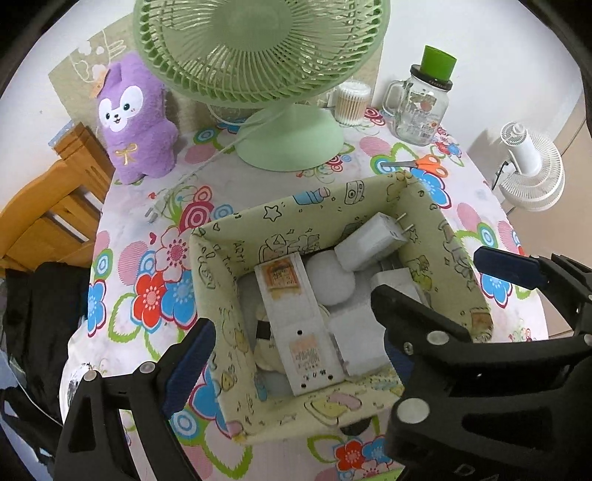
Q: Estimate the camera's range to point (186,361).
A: ~8.1 cm.
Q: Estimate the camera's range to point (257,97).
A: ~17.5 cm.
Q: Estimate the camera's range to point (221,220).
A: ~15.8 cm.
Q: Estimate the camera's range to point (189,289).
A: ~23.8 cm.
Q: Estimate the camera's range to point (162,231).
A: ~26.9 cm.
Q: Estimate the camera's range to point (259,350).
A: ~20.0 cm.
